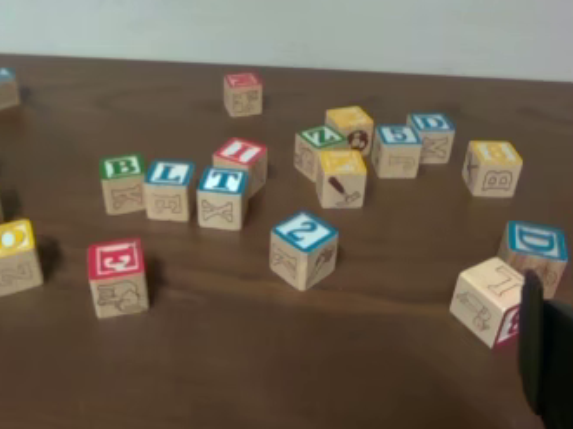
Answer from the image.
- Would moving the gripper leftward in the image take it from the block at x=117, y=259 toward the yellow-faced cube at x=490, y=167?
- No.
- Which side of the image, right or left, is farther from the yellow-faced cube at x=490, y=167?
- Left.
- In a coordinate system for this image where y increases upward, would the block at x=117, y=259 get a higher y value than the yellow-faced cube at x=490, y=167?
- No.
